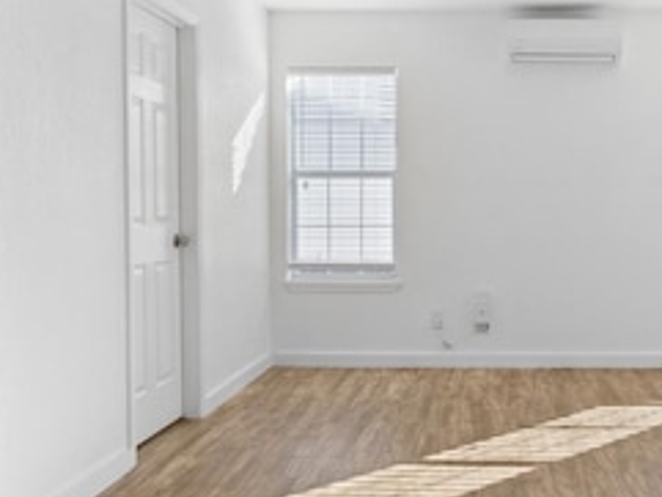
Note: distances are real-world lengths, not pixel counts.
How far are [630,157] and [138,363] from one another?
365 centimetres

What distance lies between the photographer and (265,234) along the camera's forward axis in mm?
6980

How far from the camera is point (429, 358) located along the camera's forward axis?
6.98 m

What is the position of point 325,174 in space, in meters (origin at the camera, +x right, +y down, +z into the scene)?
(-0.02, -0.52, 7.12)

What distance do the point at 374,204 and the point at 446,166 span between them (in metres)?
0.57

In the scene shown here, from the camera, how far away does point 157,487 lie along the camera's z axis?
4242 mm

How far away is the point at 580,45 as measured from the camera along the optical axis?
21.9ft

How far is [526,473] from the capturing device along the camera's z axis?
418cm

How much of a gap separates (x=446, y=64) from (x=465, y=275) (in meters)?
1.48

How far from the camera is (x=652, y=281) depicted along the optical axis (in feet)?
22.1

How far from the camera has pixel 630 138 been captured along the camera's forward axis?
6.71 meters

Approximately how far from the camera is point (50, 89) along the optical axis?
3793 millimetres

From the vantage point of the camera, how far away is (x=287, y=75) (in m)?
7.10

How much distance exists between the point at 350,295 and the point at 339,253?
12.0 inches

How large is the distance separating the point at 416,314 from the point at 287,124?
160 centimetres

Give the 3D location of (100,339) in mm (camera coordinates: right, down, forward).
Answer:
(-901, 360, 4210)

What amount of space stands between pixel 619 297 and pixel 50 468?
4.23 m

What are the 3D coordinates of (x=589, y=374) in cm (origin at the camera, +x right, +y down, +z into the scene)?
(174, 85, 659)
